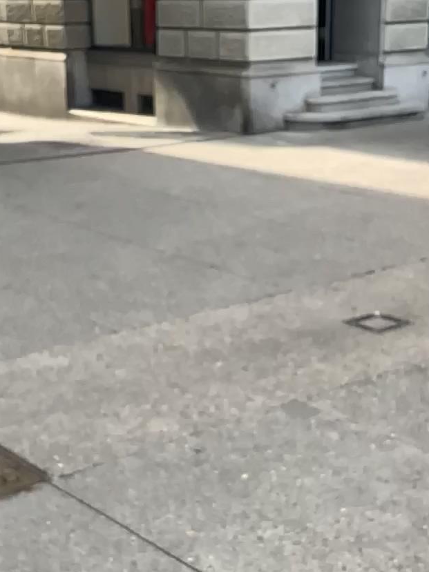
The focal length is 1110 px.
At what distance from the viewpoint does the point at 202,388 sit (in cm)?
436

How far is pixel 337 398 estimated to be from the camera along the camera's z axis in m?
4.24

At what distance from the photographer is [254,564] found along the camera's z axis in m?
3.01

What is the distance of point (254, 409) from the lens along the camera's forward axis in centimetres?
415

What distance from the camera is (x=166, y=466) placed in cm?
367

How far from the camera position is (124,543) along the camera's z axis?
3.14 m
